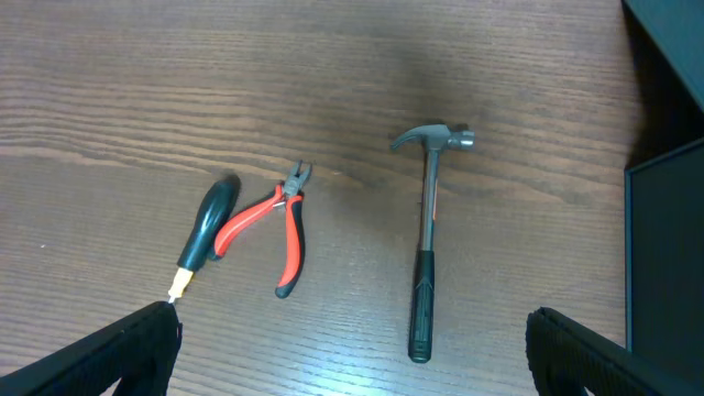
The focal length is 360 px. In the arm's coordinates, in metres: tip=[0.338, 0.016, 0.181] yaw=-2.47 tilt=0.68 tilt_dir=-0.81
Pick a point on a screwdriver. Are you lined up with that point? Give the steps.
Screwdriver: pixel (221, 197)
Going straight down, the gripper lands at: (371, 295)
Gap right in the image ≈ -0.121 m
Gap up in the image ≈ 0.076 m
Image right, in the arm's axes = (cos(yaw), sin(yaw)) = (cos(-2.47), sin(-2.47)) = (-0.783, -0.622)
Image up, in the arm's axes = (-sin(yaw), cos(yaw)) = (0.622, -0.783)
Move = gap right * image right + gap up * image up = -0.121 * (-0.783, -0.622) + 0.076 * (0.622, -0.783) = (0.142, 0.016) m
Goal = tip + move = (0.338, 0.016) + (0.142, 0.016) = (0.480, 0.032) m
Length of the move = sqrt(0.142^2 + 0.016^2) = 0.143 m
Lined up (within 0.02 m)? 0.143 >= 0.02, so no
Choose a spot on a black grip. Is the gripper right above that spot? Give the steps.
Black grip: pixel (424, 278)
Going straight down, the gripper lands at: (371, 295)
Gap right in the image ≈ 0.040 m
Gap up in the image ≈ 0.013 m
Image right, in the arm's axes = (cos(yaw), sin(yaw)) = (cos(-2.47), sin(-2.47)) = (-0.783, -0.622)
Image up, in the arm's axes = (-sin(yaw), cos(yaw)) = (0.622, -0.783)
Move = gap right * image right + gap up * image up = 0.040 * (-0.783, -0.622) + 0.013 * (0.622, -0.783) = (-0.023, -0.035) m
Goal = tip + move = (0.338, 0.016) + (-0.023, -0.035) = (0.315, -0.019) m
Length of the move = sqrt((-0.023)^2 + (-0.035)^2) = 0.042 m
Lined up (within 0.02 m)? 0.042 >= 0.02, so no
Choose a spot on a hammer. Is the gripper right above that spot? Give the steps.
Hammer: pixel (438, 139)
Going straight down, the gripper lands at: (371, 295)
Gap right in the image ≈ 0.055 m
Gap up in the image ≈ 0.124 m
Image right, in the arm's axes = (cos(yaw), sin(yaw)) = (cos(-2.47), sin(-2.47)) = (-0.783, -0.622)
Image up, in the arm's axes = (-sin(yaw), cos(yaw)) = (0.622, -0.783)
Move = gap right * image right + gap up * image up = 0.055 * (-0.783, -0.622) + 0.124 * (0.622, -0.783) = (0.034, -0.131) m
Goal = tip + move = (0.338, 0.016) + (0.034, -0.131) = (0.372, -0.115) m
Length of the move = sqrt(0.034^2 + (-0.131)^2) = 0.135 m
Lined up (within 0.02 m)? 0.135 >= 0.02, so no
